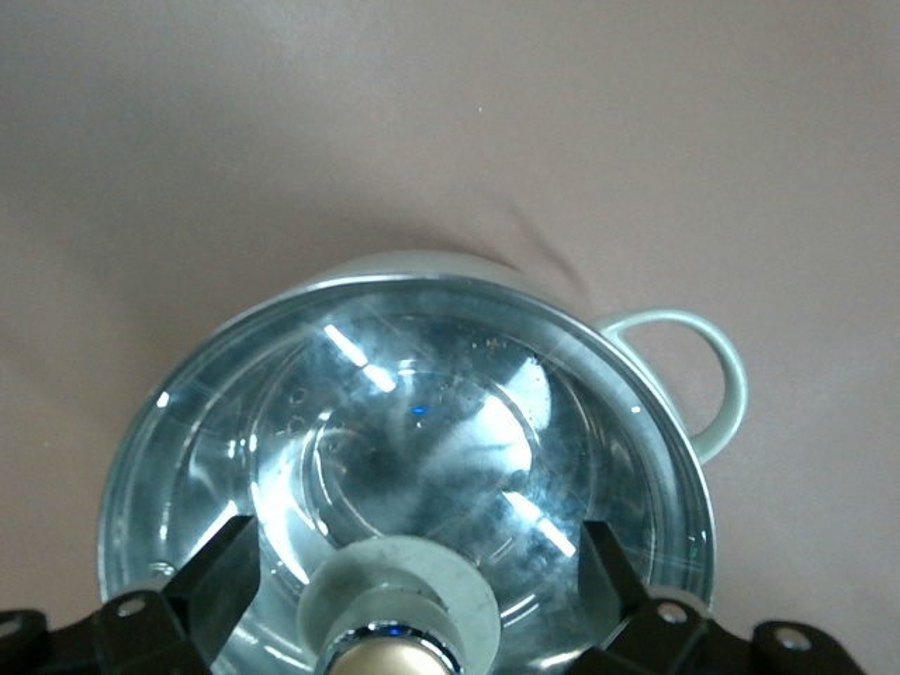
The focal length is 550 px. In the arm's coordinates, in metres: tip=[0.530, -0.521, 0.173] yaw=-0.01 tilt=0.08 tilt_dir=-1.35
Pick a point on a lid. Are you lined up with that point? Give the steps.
Lid: pixel (447, 411)
Going straight down, the gripper lands at: (427, 454)
Gap right in the picture ≈ 0.009 m
Gap up in the picture ≈ 0.020 m
Picture right, in the arm's axes = (cos(yaw), sin(yaw)) = (cos(-0.01), sin(-0.01)) = (1.000, -0.010)
Picture up, in the arm's axes = (-sin(yaw), cos(yaw)) = (0.010, 1.000)
Move = gap right × picture right + gap up × picture up = 0.009 × (1.000, -0.010) + 0.020 × (0.010, 1.000) = (0.009, 0.020) m
Target = tip + move = (0.530, -0.521) + (0.009, 0.020) = (0.539, -0.501) m
Distance to move = √(0.009² + 0.020²) = 0.022 m
Lined up (within 0.02 m)? 0.022 ≥ 0.02, so no
